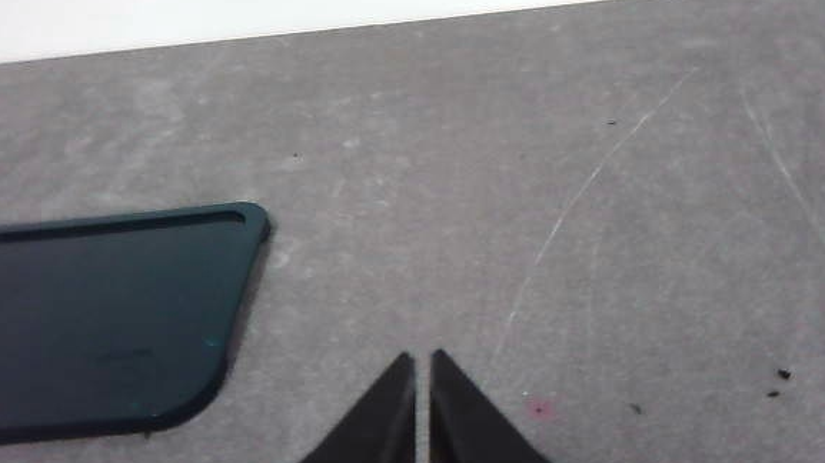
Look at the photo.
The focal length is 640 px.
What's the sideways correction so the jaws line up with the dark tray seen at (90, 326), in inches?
left by 6.3 inches
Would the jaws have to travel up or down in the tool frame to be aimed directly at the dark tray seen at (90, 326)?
down
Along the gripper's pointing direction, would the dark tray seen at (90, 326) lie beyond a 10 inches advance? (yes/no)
no
